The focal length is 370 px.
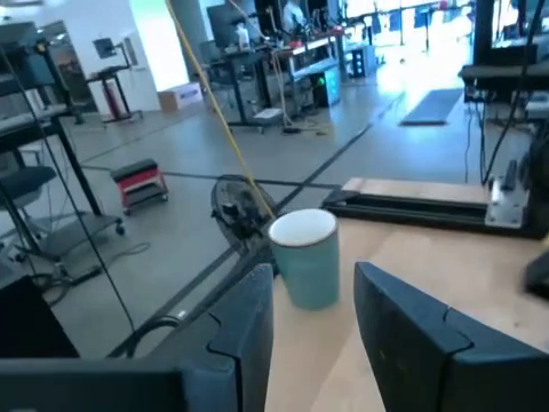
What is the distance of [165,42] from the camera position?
19.655 ft

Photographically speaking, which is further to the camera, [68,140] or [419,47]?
[419,47]

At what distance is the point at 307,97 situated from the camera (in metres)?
5.23

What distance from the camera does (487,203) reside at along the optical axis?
2.146 ft

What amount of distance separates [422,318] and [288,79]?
5238mm

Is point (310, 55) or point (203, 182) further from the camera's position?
point (310, 55)

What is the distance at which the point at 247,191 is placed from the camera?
71.61 inches

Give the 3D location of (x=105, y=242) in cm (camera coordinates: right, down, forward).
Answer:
(-125.5, 26.8, 274.9)

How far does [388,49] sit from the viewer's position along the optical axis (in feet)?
17.56

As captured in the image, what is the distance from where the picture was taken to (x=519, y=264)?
51.3 centimetres

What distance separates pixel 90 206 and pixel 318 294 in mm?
2905

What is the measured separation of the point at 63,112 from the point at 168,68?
405.9 centimetres

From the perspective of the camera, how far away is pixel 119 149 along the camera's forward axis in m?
4.99

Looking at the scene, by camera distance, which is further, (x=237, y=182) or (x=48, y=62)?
(x=48, y=62)

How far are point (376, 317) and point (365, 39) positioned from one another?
6.00 metres

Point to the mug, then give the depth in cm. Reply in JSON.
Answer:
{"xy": [305, 258], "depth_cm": 46.2}

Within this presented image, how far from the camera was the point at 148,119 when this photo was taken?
6082mm

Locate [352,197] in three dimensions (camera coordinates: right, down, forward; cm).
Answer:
(16.0, -1.7, 75.5)
